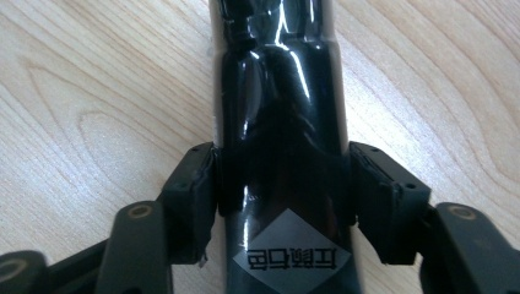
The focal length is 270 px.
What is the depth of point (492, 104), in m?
0.108
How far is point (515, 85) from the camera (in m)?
0.108
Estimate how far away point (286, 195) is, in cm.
7.7
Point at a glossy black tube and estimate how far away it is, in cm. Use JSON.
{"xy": [280, 137], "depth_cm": 7.7}
